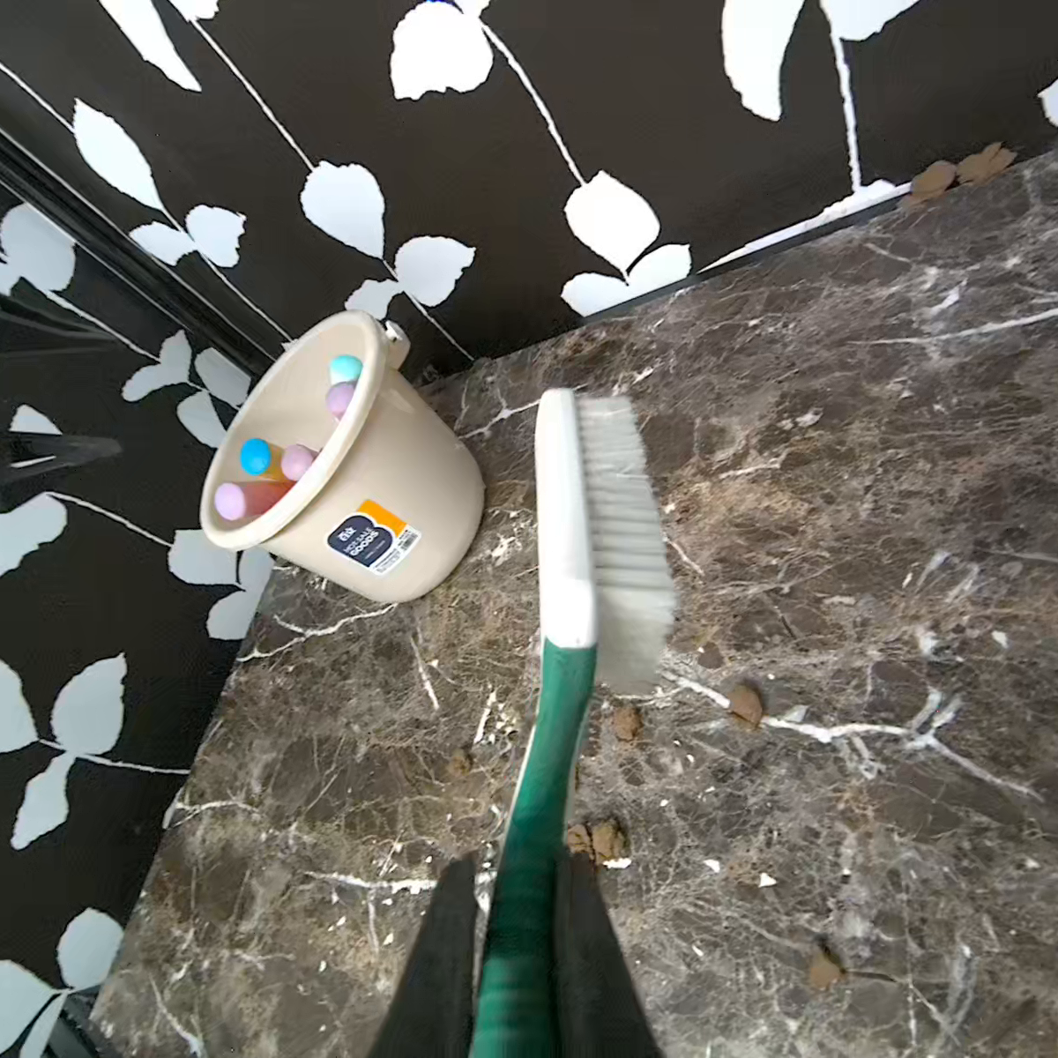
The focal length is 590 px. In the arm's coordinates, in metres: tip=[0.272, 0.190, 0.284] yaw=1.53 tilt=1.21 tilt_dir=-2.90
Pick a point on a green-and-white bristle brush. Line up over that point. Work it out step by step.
Green-and-white bristle brush: pixel (609, 600)
Where the gripper would land: (513, 881)
Offset right in the picture ≈ 0.019 m
Offset up in the picture ≈ 0.045 m
Picture right, in the arm's axes = (cos(yaw), sin(yaw)) = (cos(1.53), sin(1.53)) = (0.041, 0.999)
Picture up, in the arm's axes = (-sin(yaw), cos(yaw)) = (-0.999, 0.041)
Move = offset right * picture right + offset up * picture up = 0.019 * (0.041, 0.999) + 0.045 * (-0.999, 0.041) = (-0.044, 0.021) m
New position = tip + move = (0.272, 0.190) + (-0.044, 0.021) = (0.228, 0.211) m
Length of the move = sqrt((-0.044)^2 + 0.021^2) = 0.049 m
Already lined up (within 0.02 m)? 0.049 >= 0.02, so no
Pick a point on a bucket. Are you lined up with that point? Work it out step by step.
Bucket: pixel (380, 512)
Where the gripper would land: (513, 881)
Offset right in the picture ≈ -0.236 m
Offset up in the picture ≈ 0.284 m
Picture right, in the arm's axes = (cos(yaw), sin(yaw)) = (cos(1.53), sin(1.53)) = (0.041, 0.999)
Picture up, in the arm's axes = (-sin(yaw), cos(yaw)) = (-0.999, 0.041)
Move = offset right * picture right + offset up * picture up = -0.236 * (0.041, 0.999) + 0.284 * (-0.999, 0.041) = (-0.293, -0.224) m
New position = tip + move = (0.272, 0.190) + (-0.293, -0.224) = (-0.021, -0.034) m
Length of the move = sqrt((-0.293)^2 + (-0.224)^2) = 0.369 m
Lined up (within 0.02 m)? 0.369 >= 0.02, so no
